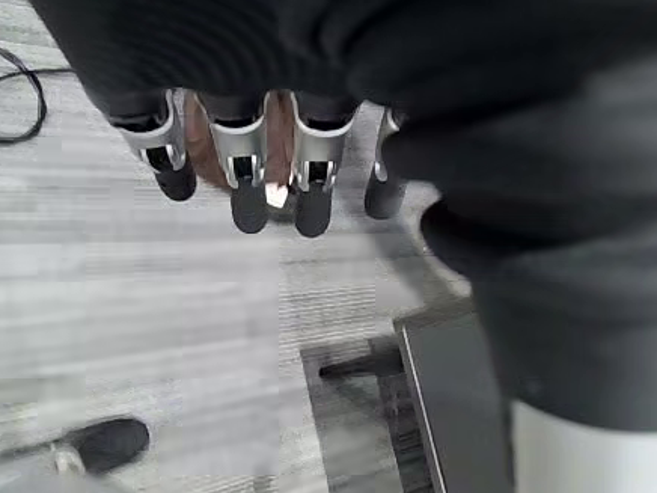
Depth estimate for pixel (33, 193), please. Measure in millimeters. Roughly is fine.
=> About 619 mm
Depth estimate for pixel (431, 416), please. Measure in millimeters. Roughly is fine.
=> About 537 mm
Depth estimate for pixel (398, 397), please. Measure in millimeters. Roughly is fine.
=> About 818 mm
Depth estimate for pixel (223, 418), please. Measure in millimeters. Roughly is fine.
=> About 649 mm
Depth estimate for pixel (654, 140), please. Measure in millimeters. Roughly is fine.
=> About 52 mm
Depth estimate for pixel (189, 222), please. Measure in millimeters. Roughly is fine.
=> About 717 mm
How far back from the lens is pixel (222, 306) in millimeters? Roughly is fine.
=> About 701 mm
